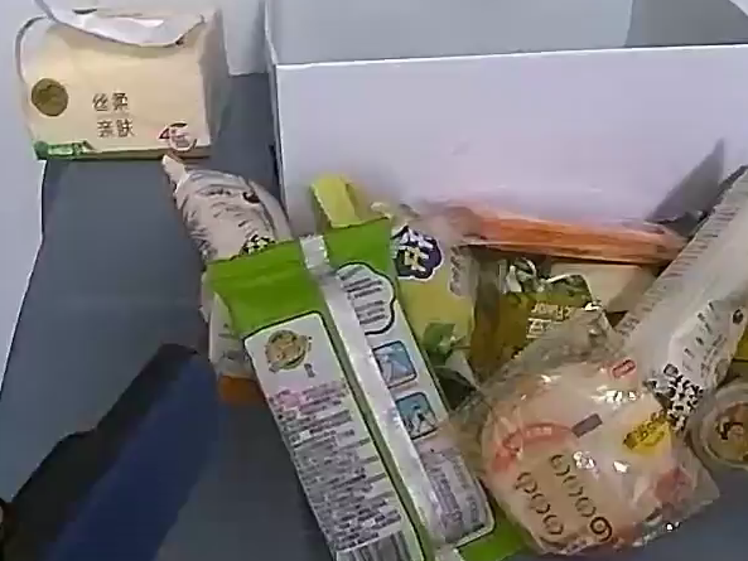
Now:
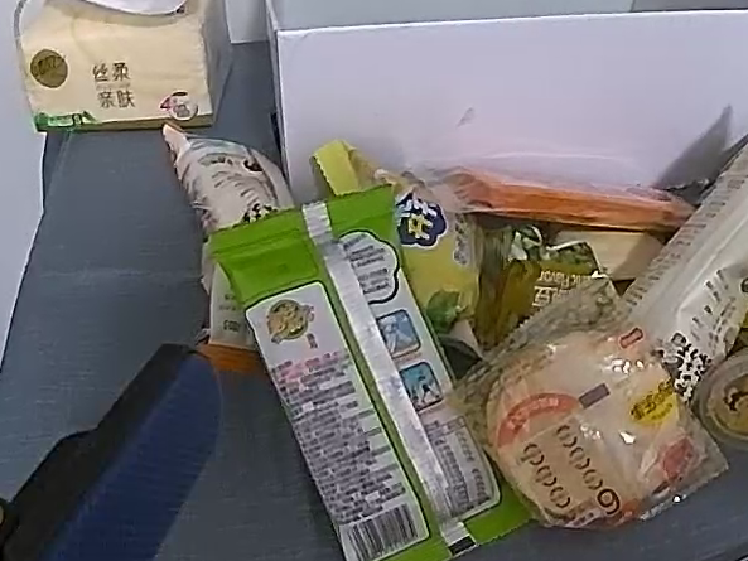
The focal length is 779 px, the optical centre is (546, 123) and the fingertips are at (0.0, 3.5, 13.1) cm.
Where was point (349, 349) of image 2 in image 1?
[346, 378]
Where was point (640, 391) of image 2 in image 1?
[632, 420]
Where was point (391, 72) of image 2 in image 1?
[388, 106]
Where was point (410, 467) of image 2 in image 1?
[406, 494]
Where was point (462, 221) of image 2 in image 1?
[458, 253]
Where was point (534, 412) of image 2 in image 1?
[528, 441]
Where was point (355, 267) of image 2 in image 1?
[352, 299]
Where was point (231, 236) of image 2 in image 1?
[230, 267]
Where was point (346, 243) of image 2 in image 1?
[343, 275]
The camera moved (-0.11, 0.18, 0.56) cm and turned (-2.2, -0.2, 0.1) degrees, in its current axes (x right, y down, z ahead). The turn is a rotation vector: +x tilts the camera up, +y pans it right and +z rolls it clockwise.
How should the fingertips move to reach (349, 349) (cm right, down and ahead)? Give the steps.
Match in image 1: (346, 378)
Lens distortion: too large to triangulate
Estimated depth ≈ 27.4 cm
Right of the camera ≈ -7.3 cm
Down from the camera ≈ 8.4 cm
Offset = (right, down, depth) − fingertips = (-7.3, 8.4, 27.4) − (0.0, 3.5, 13.1) = (-7.3, 4.9, 14.3) cm
Between the fingers? no
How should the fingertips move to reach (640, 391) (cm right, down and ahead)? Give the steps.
Match in image 1: (632, 420)
Lens distortion: too large to triangulate
Estimated depth ≈ 28.6 cm
Right of the camera ≈ 3.6 cm
Down from the camera ≈ 10.3 cm
Offset = (right, down, depth) − fingertips = (3.6, 10.3, 28.6) − (0.0, 3.5, 13.1) = (3.6, 6.8, 15.5) cm
Between the fingers? no
